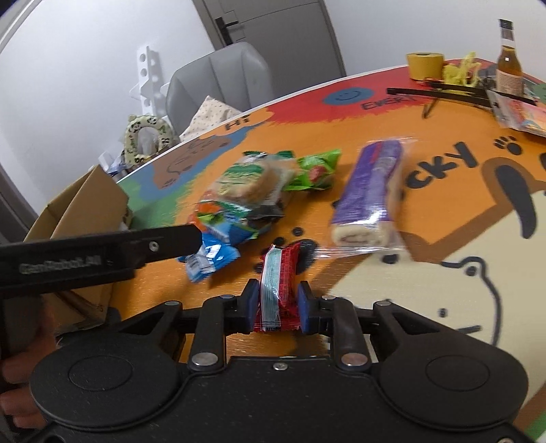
From this vantage point, how far off is the surface at (x=191, y=29)? I need it in millimeters.
=> about 1359 mm
Looking at this photo, is the surface at (x=492, y=208) farther from the camera than the surface at (x=457, y=96)?
=> nope
distance from camera to the red pack near (x=278, y=290)? I need it in millimeters.
=> about 135 mm
Camera distance of the surface at (x=264, y=55)? I need it in millimeters.
=> about 1598 mm
How far away does the surface at (x=390, y=288) sit from the point where this was shot? I need it in millimeters.
=> about 155 mm
Let me know the depth of the surface at (x=79, y=231). I need it in millimeters.
=> about 220 mm
distance the surface at (x=492, y=208) and the red pack near (x=278, y=290)
I need it in millimeters.
=> about 189 mm
How far is the surface at (x=417, y=336) from me, looking through this camera? I need it in millimeters.
=> about 62 mm
